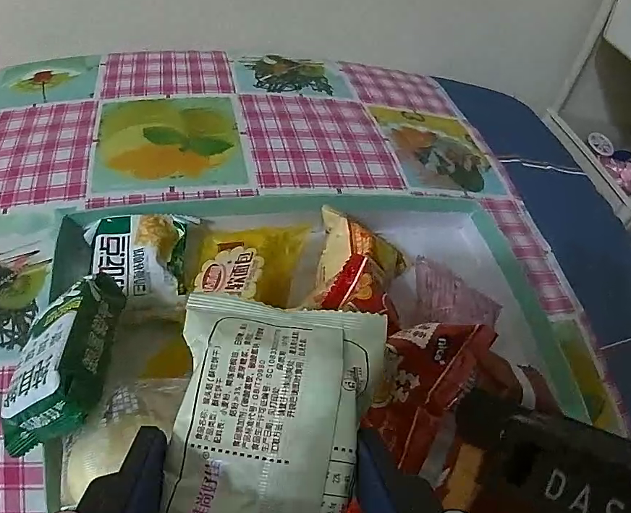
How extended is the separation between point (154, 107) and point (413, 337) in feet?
0.97

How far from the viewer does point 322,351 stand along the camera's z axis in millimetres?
124

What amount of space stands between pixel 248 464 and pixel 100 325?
0.10 m

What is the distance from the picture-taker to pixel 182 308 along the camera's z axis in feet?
0.73

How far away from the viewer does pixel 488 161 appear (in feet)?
1.41

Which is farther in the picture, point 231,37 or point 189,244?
point 231,37

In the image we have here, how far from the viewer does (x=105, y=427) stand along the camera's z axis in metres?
0.14

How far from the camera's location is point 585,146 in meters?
0.56

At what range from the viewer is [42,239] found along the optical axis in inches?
10.03

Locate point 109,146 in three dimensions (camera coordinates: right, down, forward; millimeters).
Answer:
(-156, -91, 314)

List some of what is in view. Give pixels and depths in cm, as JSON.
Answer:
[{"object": "tray", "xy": [505, 257], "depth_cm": 30.8}, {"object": "green box", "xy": [62, 370], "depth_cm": 13.5}, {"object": "pale green packet", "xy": [279, 420], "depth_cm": 11.1}]

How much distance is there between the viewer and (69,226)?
233 mm

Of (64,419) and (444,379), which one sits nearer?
(64,419)

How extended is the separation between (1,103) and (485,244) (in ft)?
1.43

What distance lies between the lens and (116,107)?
345 millimetres

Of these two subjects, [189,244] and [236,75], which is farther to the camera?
[236,75]

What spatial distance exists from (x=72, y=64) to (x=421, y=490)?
459 mm

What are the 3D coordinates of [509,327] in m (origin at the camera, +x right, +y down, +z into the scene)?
(0.139, 0.045, 0.292)
